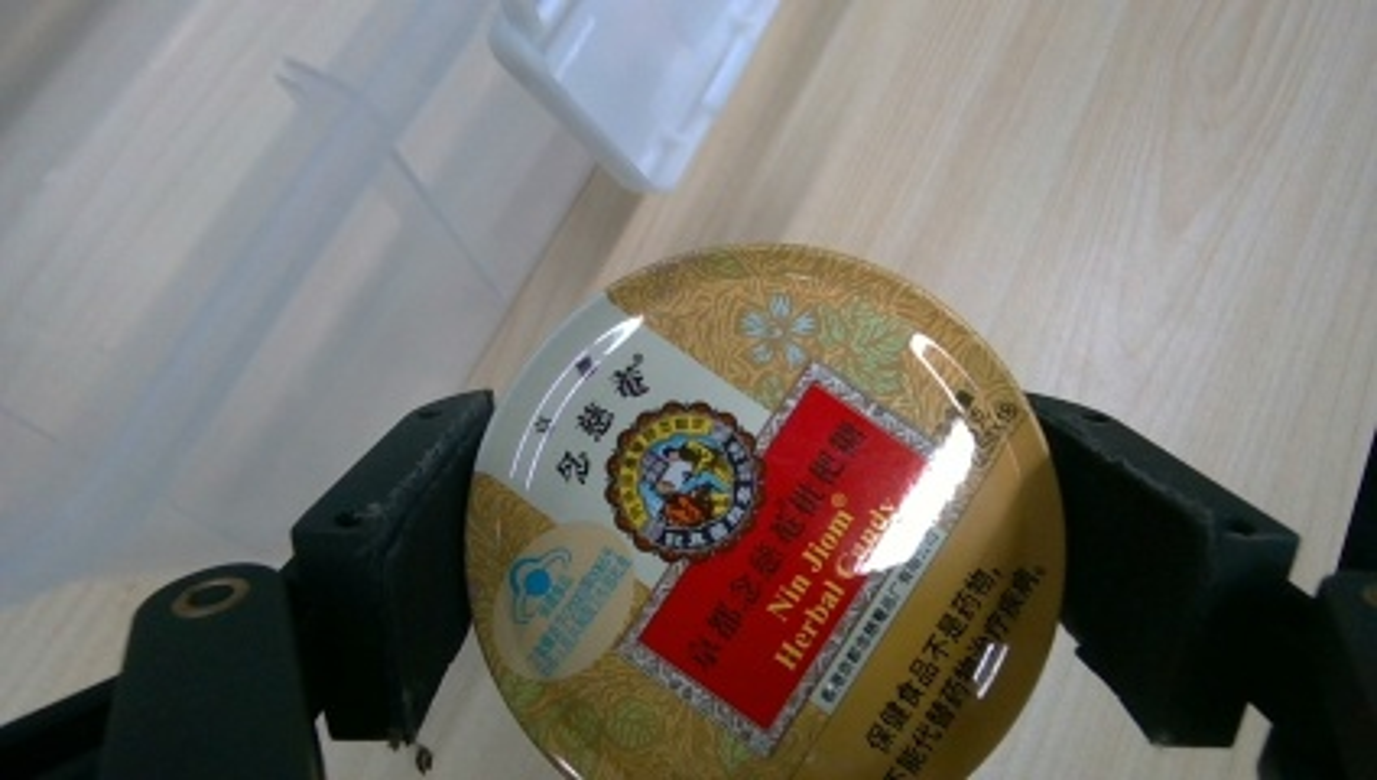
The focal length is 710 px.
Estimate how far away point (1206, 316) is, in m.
0.201
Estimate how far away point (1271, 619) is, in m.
0.066
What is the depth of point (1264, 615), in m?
0.066
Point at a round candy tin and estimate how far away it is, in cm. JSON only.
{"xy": [768, 505], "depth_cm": 7.8}
